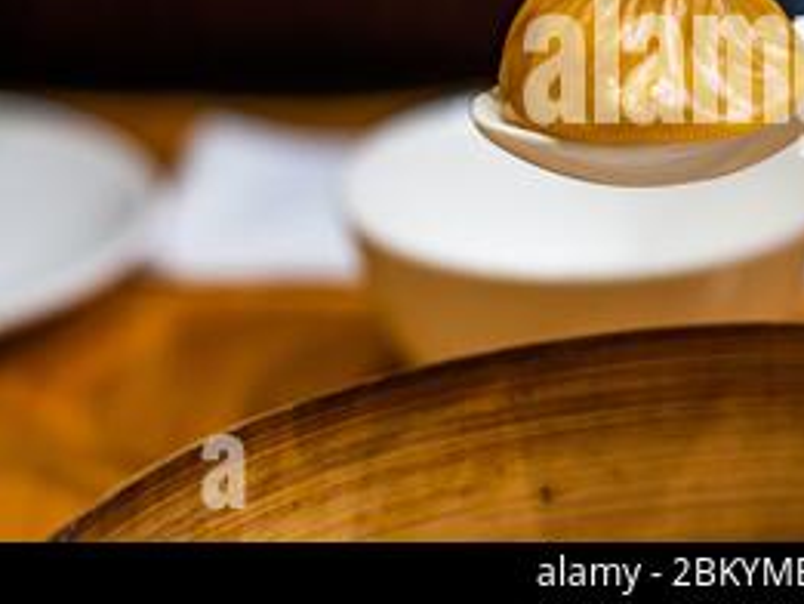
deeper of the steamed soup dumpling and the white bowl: The white bowl.
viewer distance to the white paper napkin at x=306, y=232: 24.9 inches.
